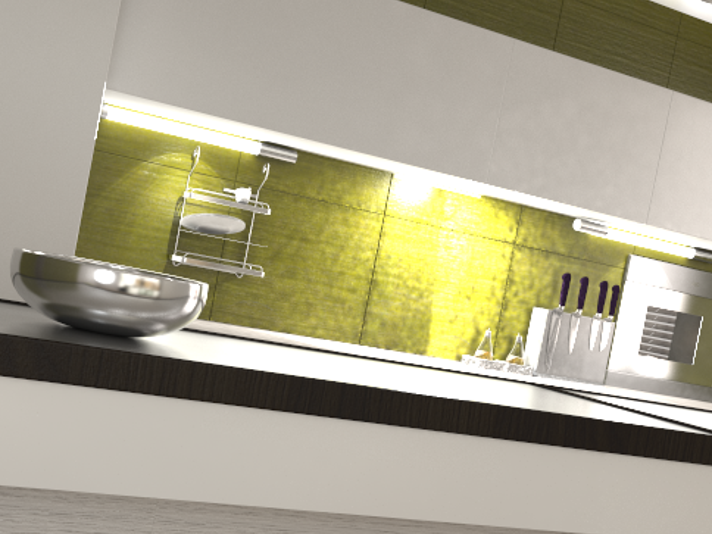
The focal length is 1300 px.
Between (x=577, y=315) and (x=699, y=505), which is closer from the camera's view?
(x=699, y=505)

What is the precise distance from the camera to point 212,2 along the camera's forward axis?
3356 mm

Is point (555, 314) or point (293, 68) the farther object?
point (555, 314)

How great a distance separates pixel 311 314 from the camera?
156 inches

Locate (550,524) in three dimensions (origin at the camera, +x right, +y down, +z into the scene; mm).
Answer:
(323, 427, 2151)

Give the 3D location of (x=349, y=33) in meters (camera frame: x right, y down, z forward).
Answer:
(-0.02, -0.63, 3.57)

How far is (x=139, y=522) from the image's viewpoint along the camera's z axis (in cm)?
200

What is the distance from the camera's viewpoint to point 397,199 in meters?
4.09

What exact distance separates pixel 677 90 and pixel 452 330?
122cm

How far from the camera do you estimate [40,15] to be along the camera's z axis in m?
3.00

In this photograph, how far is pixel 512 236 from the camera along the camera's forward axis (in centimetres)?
433

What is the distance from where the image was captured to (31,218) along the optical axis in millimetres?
3030

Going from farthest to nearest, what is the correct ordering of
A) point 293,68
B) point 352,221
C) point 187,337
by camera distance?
point 352,221
point 293,68
point 187,337

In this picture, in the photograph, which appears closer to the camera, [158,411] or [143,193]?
[158,411]

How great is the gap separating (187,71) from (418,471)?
165 centimetres

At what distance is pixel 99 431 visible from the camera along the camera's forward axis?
1733mm

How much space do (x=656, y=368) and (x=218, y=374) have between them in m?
3.16

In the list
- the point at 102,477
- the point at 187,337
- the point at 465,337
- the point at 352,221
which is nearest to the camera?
the point at 102,477

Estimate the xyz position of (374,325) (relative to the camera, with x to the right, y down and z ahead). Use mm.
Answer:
(57, 185, 4089)

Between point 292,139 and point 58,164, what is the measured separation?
0.77m

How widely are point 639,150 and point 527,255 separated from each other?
0.51 metres

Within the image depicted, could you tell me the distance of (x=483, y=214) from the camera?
4.26 m

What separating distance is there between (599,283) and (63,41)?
7.28 ft
